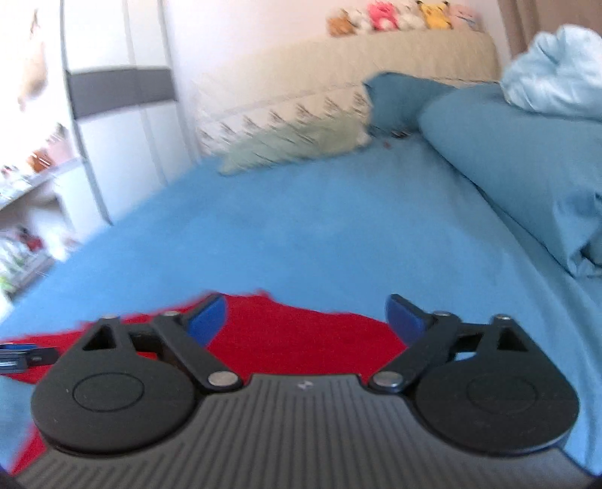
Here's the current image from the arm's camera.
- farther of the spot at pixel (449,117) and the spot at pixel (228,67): The spot at pixel (228,67).
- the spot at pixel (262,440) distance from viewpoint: 0.04 m.
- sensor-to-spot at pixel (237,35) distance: 1.37 m.
